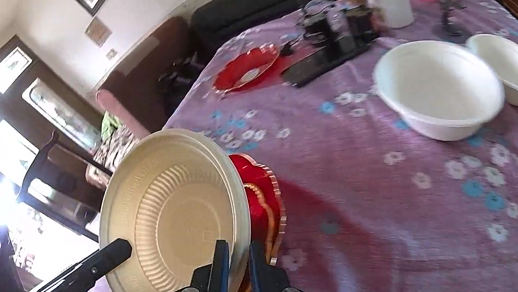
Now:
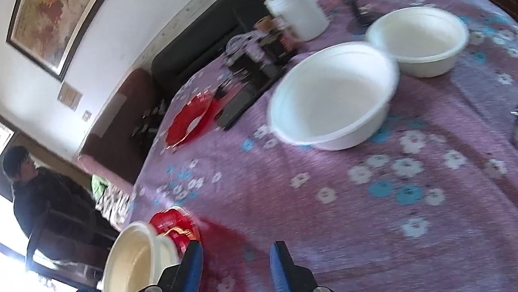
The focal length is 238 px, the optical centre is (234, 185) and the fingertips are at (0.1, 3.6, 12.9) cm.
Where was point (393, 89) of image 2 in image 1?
[501, 103]
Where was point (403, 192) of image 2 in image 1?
[490, 197]
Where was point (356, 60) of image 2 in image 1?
[461, 63]
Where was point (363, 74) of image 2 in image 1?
[466, 78]
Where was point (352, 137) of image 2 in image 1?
[454, 132]
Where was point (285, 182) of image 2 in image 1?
[376, 156]
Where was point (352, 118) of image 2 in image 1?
[453, 114]
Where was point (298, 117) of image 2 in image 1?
[399, 94]
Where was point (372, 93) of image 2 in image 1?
[475, 99]
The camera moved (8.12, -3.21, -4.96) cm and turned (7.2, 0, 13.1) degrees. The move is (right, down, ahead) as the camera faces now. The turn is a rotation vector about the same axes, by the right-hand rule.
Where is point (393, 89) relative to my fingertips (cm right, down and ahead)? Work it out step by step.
Match in image 1: (501, 103)
Lens distortion: too large to triangulate
Depth by eye: about 15.4 cm
Right of the camera: about 13.3 cm
Down from the camera: about -8.0 cm
From the fingertips = (right, down, depth) - fingertips = (13.3, -8.0, 15.4) - (0.1, 3.6, 12.9) = (13.2, -11.6, 2.5) cm
If I closed now, would that point be between the fingertips? no
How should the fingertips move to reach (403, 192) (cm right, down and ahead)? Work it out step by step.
Match in image 1: (490, 197)
Lens distortion: too large to triangulate
Depth by eye: about 16.4 cm
Right of the camera: about 14.2 cm
Down from the camera: about 0.6 cm
From the fingertips = (right, down, depth) - fingertips = (14.2, 0.6, 16.4) - (0.1, 3.6, 12.9) = (14.1, -3.0, 3.5) cm
If I closed now, would that point be between the fingertips? no
